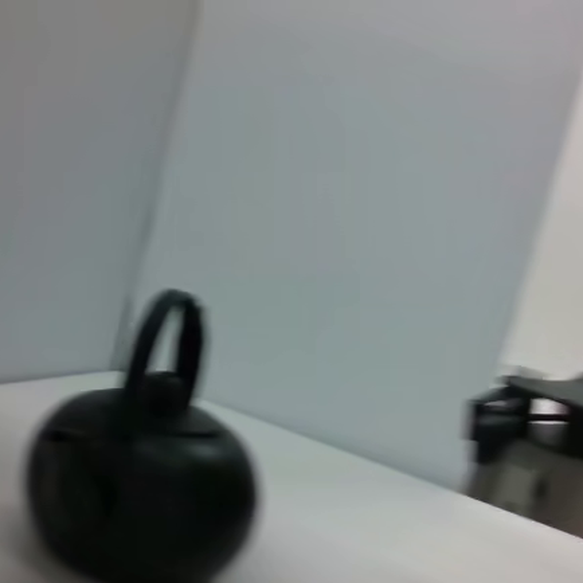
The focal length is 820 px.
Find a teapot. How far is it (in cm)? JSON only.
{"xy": [141, 490], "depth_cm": 41.1}
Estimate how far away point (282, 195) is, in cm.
87.5
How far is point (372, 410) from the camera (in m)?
0.848
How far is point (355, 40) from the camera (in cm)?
84.0
